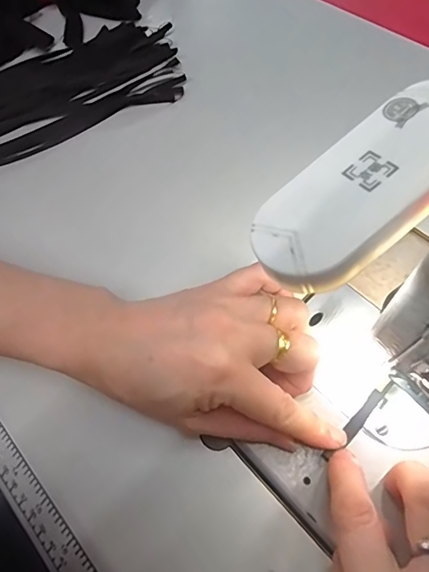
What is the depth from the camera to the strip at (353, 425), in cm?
24.0
